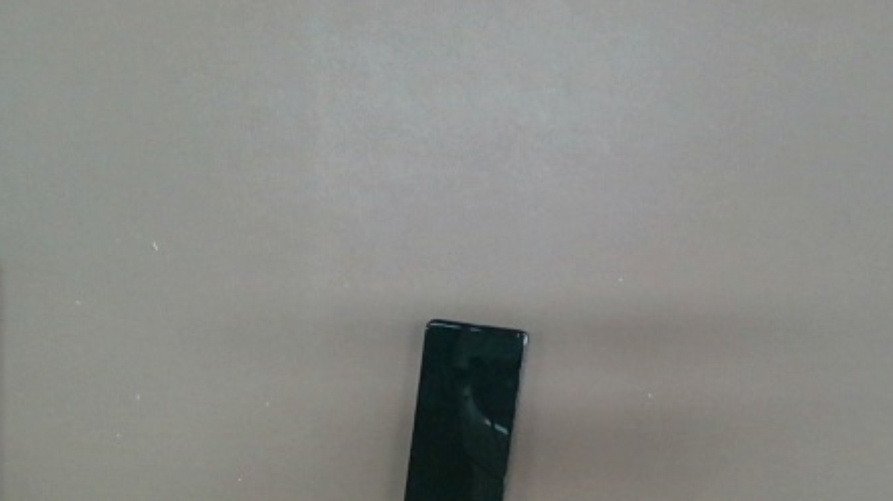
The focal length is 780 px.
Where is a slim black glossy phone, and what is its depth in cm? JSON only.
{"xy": [469, 378], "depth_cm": 55.3}
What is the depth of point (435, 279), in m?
0.555
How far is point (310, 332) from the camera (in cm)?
56.2
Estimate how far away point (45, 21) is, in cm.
53.5
